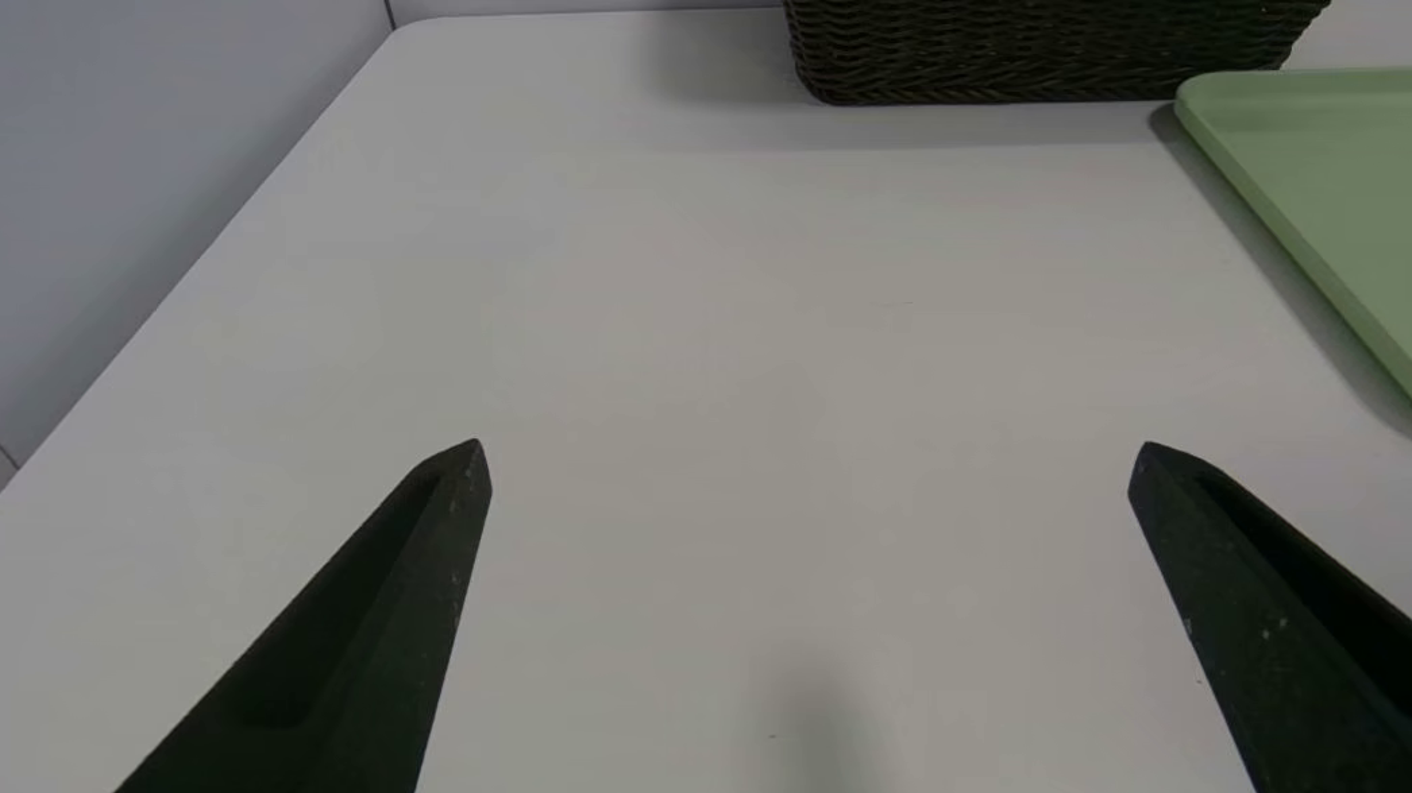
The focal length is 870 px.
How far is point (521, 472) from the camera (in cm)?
25.4
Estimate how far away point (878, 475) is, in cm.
24.9
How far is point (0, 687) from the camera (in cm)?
20.8
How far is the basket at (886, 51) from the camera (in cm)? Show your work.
Physical size ~ 23.8 cm
Opposite edges: (794, 51), (1288, 51)
Size in pixels = 1288 - 794 = 494 px
Depth = focal length * physical size / size in pixels = 870 * 23.8 / 494 = 41.9 cm
